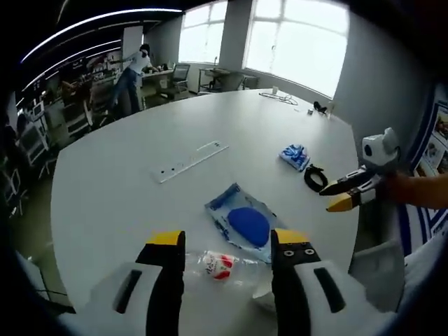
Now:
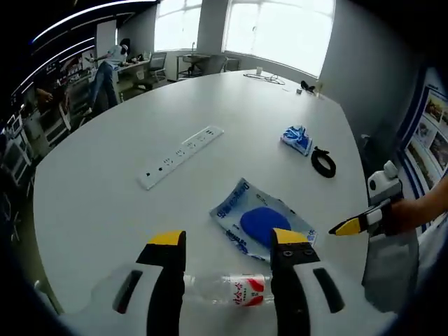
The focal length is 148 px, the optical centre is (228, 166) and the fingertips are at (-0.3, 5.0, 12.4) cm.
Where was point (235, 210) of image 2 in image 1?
[225, 206]
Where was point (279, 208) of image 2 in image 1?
[262, 210]
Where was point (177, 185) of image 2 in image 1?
[184, 182]
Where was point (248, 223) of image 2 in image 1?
[233, 218]
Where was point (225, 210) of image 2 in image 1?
[217, 205]
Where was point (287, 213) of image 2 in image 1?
[269, 215]
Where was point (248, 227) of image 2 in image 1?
[233, 220]
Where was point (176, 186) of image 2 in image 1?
[182, 183]
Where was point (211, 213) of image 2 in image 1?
[205, 205]
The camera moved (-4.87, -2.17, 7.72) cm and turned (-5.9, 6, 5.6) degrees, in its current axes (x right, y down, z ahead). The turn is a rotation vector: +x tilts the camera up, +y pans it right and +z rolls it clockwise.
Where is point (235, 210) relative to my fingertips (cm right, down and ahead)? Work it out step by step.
Same point in image 1: (225, 206)
Lens distortion: small
With the camera's turn undone = (225, 206) rotated by (5.9, -6, -5.6) degrees = (213, 191)
Parallax in x = 213 − 235 = -22 px
Pixels from centre = 213 − 228 = -15 px
Depth = (focal length × move right − pixels from centre × move ahead) ÷ parallax = (148 × (-4.87) − (-15) × 7.72) ÷ (-22) = (-720.76 − (-115.8)) ÷ (-22) = -604.96 ÷ (-22) = 27.5 cm
Right of the camera ≈ 1.4 cm
Down from the camera ≈ 8.5 cm
From the fingertips = (right, down, depth) − fingertips = (1.4, 8.5, 27.5) − (-0.3, 5.0, 12.4) = (1.7, 3.5, 15.1) cm
Between the fingers? no
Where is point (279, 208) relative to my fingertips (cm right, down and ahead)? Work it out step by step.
Same point in image 1: (262, 210)
Lens distortion: small
With the camera's turn undone = (262, 210) rotated by (5.9, -6, -5.6) degrees = (249, 191)
Parallax in x = 249 − 279 = -30 px
Pixels from centre = 249 − 228 = 21 px
Depth = (focal length × move right − pixels from centre × move ahead) ÷ parallax = (148 × (-4.87) − 21 × 7.72) ÷ (-30) = (-720.76 − 162.12) ÷ (-30) = -882.88 ÷ (-30) = 29.4 cm
Right of the camera ≈ 11.0 cm
Down from the camera ≈ 9.0 cm
From the fingertips = (right, down, depth) − fingertips = (11.0, 9.0, 29.4) − (-0.3, 5.0, 12.4) = (11.3, 4.0, 17.0) cm
Between the fingers? no
